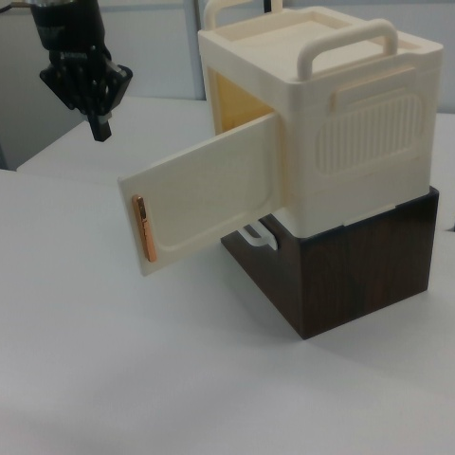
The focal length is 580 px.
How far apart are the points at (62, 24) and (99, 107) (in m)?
0.113
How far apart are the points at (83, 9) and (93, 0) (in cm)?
1.8
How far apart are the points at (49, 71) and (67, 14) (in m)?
0.110
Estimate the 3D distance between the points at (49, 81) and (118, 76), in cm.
10.9
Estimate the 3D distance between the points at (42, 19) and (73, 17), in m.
0.036
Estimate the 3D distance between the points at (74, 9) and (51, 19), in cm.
2.8
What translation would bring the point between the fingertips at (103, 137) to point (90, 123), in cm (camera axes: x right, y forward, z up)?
-1.4, -1.9, 1.5
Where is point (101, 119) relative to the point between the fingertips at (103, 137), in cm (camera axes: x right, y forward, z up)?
0.2, -2.8, 1.8
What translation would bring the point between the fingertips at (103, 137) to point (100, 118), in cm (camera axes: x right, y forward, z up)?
0.1, -2.9, 2.0
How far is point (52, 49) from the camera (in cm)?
64.8
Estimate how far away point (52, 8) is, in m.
0.648
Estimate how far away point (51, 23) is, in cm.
62.7
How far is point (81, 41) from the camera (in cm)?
64.0
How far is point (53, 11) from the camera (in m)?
0.621
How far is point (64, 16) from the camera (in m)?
0.621
